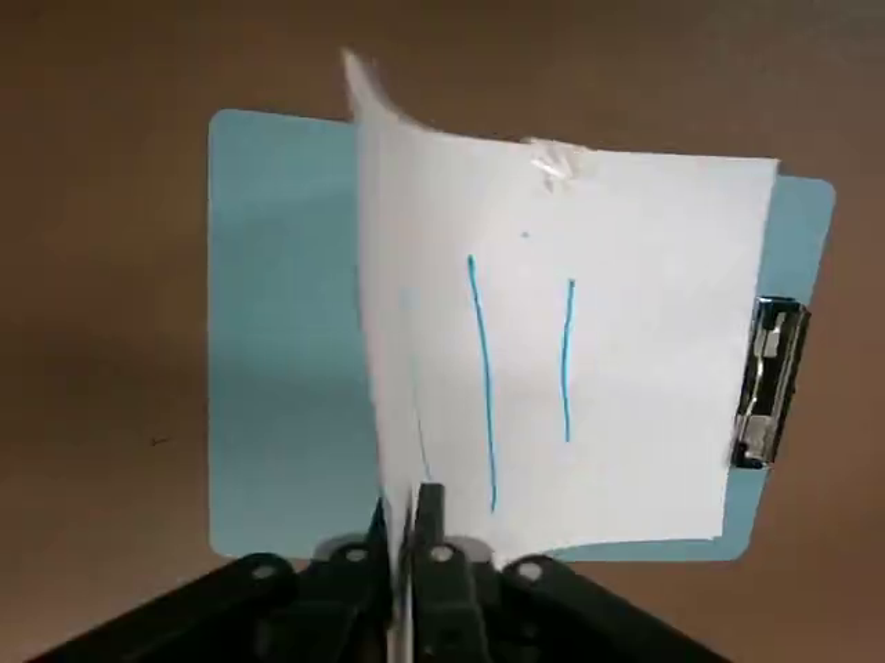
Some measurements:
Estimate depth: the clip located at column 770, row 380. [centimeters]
Depth: 29.5cm.
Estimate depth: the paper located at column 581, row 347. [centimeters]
Depth: 27.6cm.
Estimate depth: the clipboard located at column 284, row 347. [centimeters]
Depth: 26.1cm.
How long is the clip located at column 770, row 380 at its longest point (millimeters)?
Roughly 99mm at its longest.
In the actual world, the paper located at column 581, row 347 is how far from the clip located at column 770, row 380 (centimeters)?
Just about 11.4cm.
